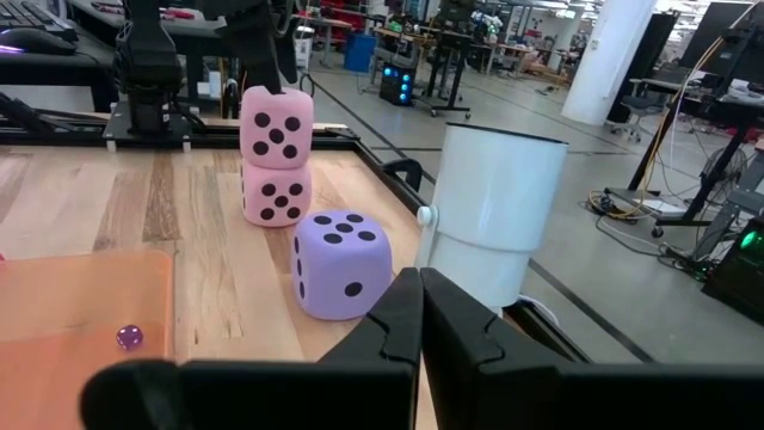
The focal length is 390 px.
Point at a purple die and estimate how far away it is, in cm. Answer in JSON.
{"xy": [340, 250], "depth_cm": 33.7}
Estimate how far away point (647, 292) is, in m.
2.09
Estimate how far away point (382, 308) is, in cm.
7.7
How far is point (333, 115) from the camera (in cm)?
391.6
